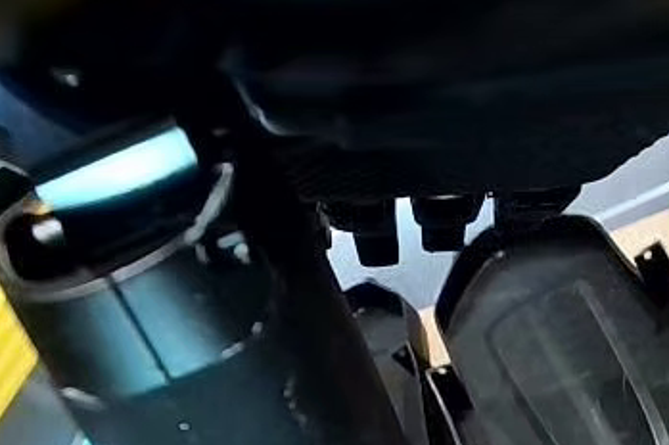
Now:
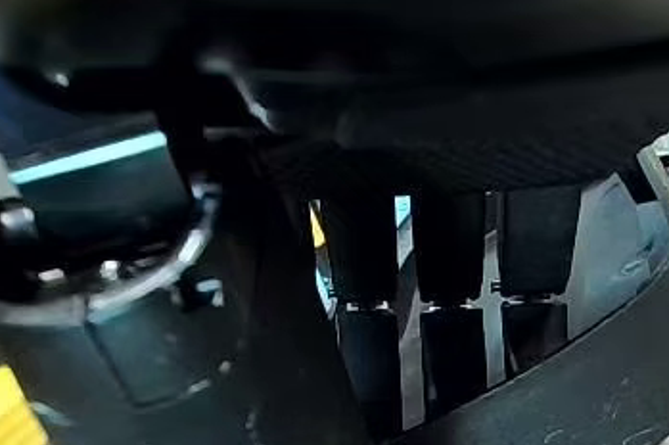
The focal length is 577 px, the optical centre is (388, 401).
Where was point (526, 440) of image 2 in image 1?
moved
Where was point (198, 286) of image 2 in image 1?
on the gripper
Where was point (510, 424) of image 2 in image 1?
moved
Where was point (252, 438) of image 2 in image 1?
on the gripper
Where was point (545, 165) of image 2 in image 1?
on the gripper
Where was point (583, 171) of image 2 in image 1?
on the gripper
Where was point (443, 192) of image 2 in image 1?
on the gripper
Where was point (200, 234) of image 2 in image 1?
moved
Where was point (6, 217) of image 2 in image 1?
on the gripper
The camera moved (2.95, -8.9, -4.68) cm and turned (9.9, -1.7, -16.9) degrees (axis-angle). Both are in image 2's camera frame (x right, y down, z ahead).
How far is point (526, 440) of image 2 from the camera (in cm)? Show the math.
Match in image 1: it moved, so can't triangulate
Estimated depth ~ 8.2 cm
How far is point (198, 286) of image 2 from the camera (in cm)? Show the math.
Match in image 1: it moves with the camera, so can't triangulate
Estimated depth ~ 5.2 cm
